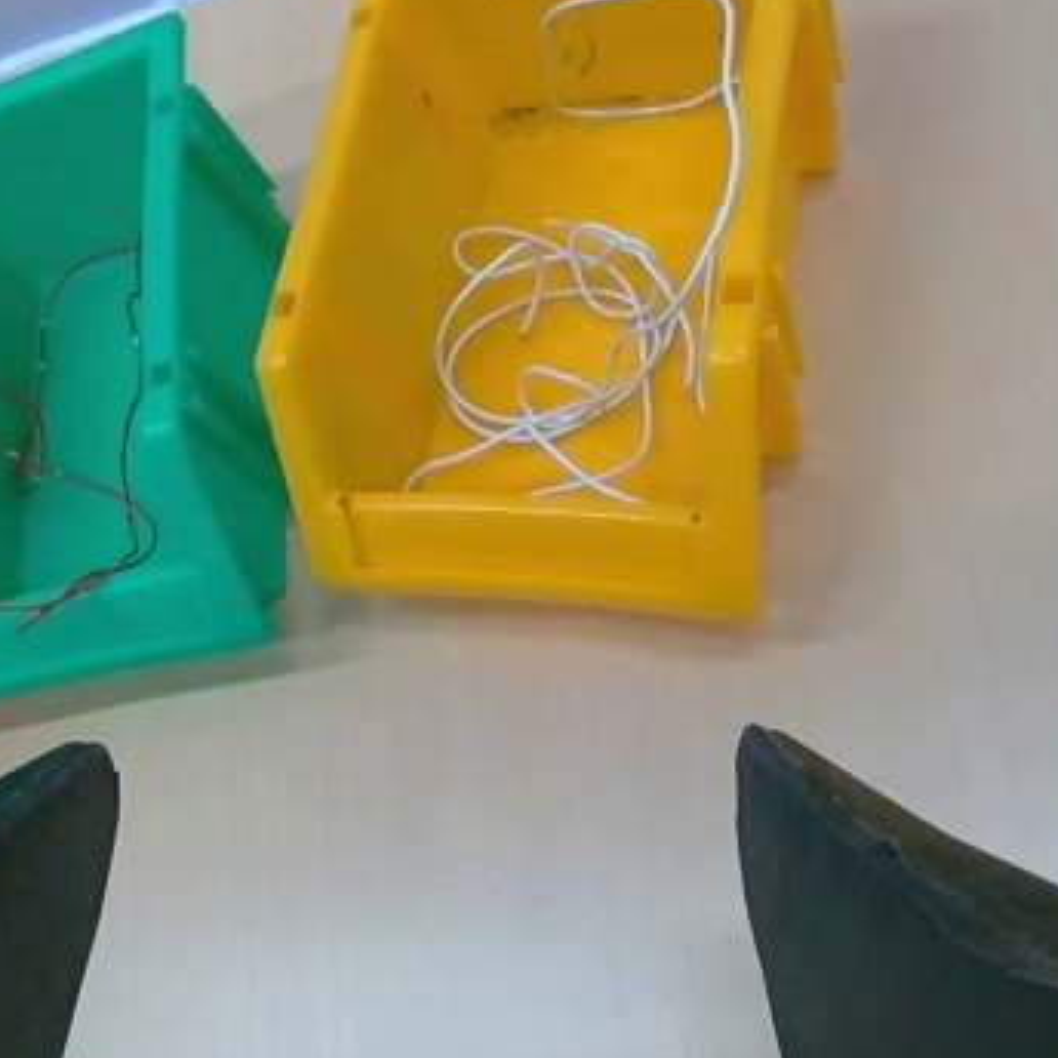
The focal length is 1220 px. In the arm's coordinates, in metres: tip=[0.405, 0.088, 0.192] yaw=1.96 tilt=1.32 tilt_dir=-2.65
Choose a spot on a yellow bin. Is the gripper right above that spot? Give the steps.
Yellow bin: pixel (447, 136)
Where the gripper would land: (704, 955)
Offset right in the image ≈ -0.043 m
Offset up in the image ≈ 0.232 m
Image right, in the arm's axes = (cos(yaw), sin(yaw)) = (cos(1.96), sin(1.96)) = (-0.379, 0.925)
Image up, in the arm's axes = (-sin(yaw), cos(yaw)) = (-0.925, -0.379)
Move = offset right × image right + offset up × image up = -0.043 × (-0.379, 0.925) + 0.232 × (-0.925, -0.379) = (-0.198, -0.128) m
Goal = tip + move = (0.405, 0.088) + (-0.198, -0.128) = (0.207, -0.040) m
Length of the move = √((-0.198)² + (-0.128)²) = 0.236 m
Lined up (within 0.02 m)? 0.236 ≥ 0.02, so no
